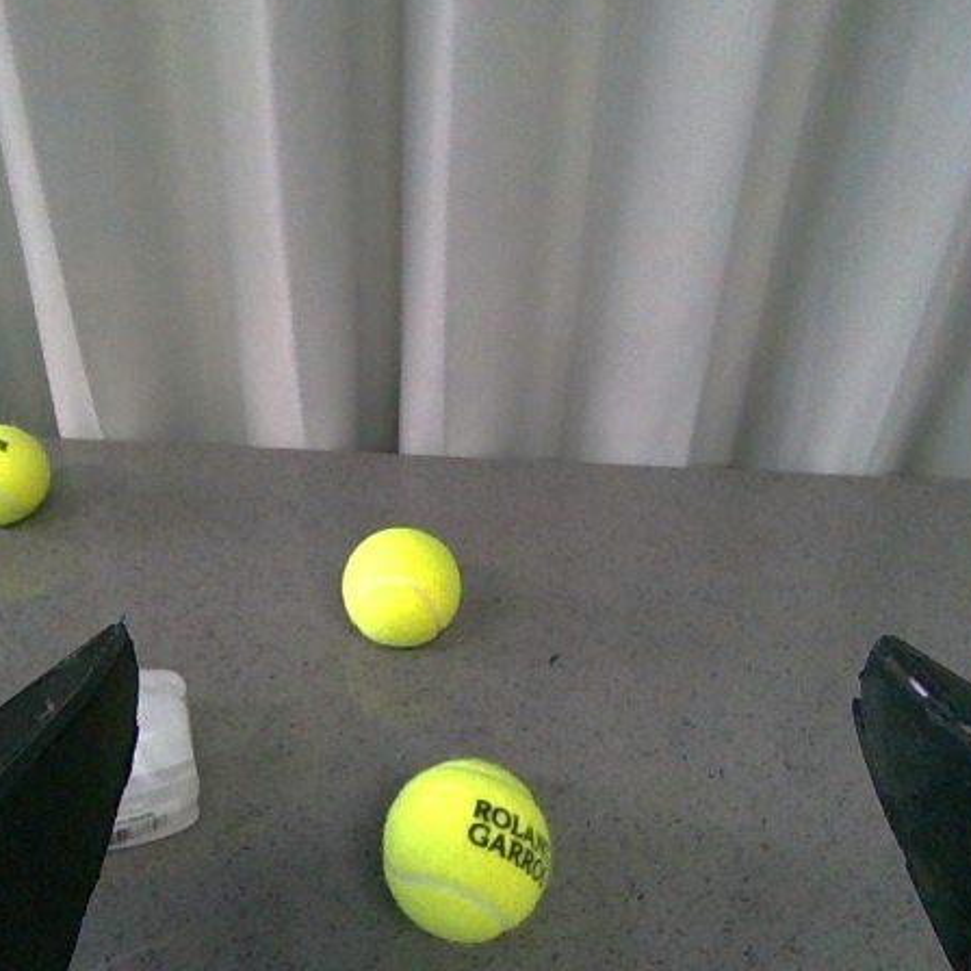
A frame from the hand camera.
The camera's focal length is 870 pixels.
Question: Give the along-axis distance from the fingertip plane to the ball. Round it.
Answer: 13 centimetres

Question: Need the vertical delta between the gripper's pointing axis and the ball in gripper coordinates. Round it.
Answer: 22 centimetres down

